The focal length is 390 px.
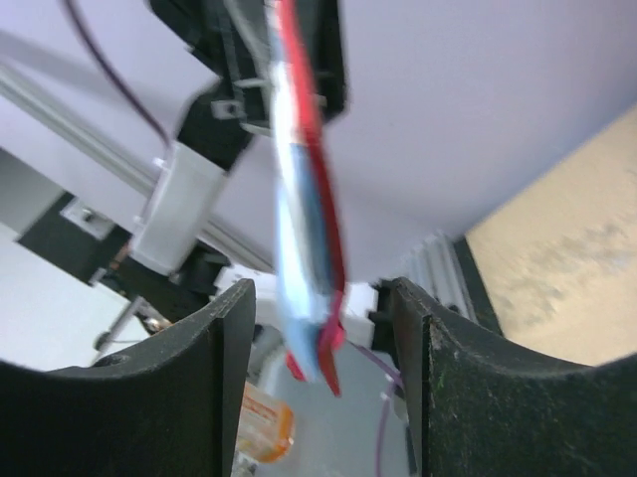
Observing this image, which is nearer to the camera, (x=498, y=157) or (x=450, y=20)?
(x=450, y=20)

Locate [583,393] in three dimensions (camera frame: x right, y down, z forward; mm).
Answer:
(29, 17, 43)

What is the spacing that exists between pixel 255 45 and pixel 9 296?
2.968 meters

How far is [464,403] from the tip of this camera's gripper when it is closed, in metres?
0.084

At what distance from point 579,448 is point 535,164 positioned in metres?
0.703

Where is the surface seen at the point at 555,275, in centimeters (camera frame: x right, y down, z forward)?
(28.7, 4.0, 48.2)

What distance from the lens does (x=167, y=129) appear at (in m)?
0.682

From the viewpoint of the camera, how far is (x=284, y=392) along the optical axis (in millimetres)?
855

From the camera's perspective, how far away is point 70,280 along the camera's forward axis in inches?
105.96

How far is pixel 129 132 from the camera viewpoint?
27.22 inches

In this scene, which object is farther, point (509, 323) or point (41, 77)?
point (41, 77)

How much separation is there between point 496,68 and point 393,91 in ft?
0.503

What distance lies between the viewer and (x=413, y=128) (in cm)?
64.1

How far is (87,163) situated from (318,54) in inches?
36.20

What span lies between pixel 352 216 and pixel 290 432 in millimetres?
417

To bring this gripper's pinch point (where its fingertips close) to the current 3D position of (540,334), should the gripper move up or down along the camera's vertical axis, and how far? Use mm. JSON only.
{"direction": "down", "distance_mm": 89}

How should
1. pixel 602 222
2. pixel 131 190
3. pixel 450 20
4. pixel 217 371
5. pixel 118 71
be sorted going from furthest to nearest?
pixel 131 190 → pixel 118 71 → pixel 450 20 → pixel 602 222 → pixel 217 371

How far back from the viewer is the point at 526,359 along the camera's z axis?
71 mm

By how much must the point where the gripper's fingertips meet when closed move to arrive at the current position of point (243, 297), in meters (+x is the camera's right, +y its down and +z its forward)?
(-0.025, 0.002, -0.024)

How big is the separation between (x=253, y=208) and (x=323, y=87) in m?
0.556

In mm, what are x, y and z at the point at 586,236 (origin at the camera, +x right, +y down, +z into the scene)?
(325, -10, 480)

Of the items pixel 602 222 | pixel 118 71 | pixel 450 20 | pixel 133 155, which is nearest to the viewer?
pixel 602 222

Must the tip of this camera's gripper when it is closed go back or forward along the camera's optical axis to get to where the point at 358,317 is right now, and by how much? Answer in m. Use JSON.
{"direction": "forward", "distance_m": 0.301}

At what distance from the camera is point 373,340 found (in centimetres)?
46.4

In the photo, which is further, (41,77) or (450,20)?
(41,77)

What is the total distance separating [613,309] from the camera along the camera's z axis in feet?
1.308

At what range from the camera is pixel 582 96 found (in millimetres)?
584
